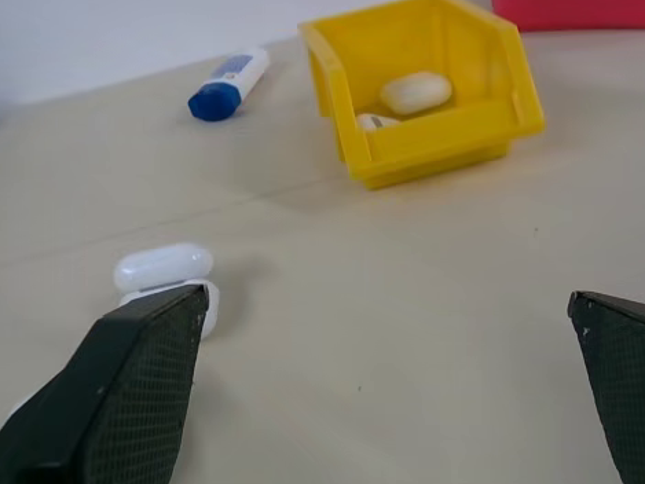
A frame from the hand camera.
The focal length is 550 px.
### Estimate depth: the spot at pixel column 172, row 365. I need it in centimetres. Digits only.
8.4

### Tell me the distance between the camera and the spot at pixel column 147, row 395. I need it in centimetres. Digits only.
7.3

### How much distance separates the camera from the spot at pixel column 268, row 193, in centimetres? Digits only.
39.8

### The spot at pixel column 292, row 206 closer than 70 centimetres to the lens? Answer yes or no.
Yes.

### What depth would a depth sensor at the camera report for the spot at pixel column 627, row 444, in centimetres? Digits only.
7.7

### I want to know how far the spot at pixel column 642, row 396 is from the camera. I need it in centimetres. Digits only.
7.4

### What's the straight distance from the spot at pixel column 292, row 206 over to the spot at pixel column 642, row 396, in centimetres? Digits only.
30.9

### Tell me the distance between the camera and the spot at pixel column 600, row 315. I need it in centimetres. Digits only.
9.0

